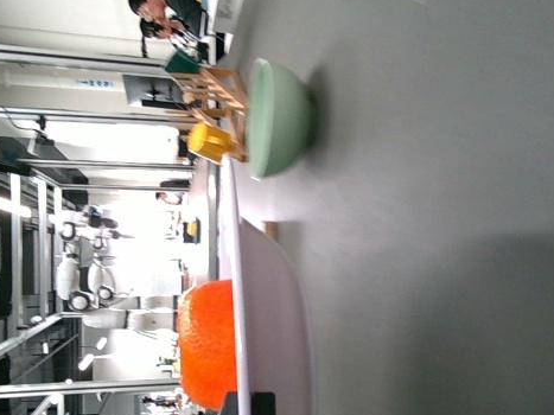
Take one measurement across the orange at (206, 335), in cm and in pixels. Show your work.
Actual span ≈ 5.8 cm
Endpoints: (204, 284), (209, 409)
Apparent span = √((209 − 204)² + (409 − 284)²) = 125 px
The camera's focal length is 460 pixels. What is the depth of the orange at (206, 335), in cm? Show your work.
Depth = focal length × actual span ÷ apparent span = 460 × 5.8 ÷ 125 = 21.3 cm
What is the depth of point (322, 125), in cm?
48.3
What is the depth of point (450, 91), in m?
0.259
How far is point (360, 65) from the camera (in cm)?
38.5
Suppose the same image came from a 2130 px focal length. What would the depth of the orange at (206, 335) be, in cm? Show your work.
Depth = focal length × actual span ÷ apparent span = 2130 × 5.8 ÷ 125 = 98.8 cm
